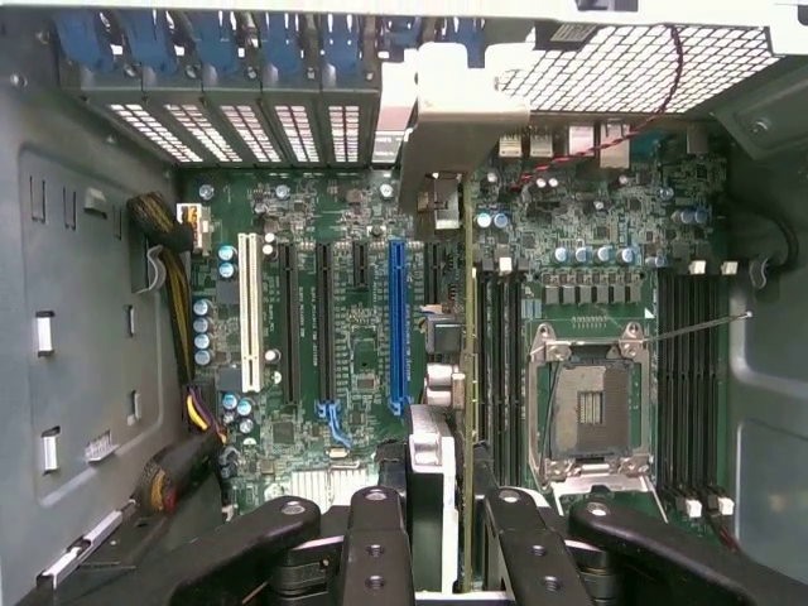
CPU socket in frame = Yes
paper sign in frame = No
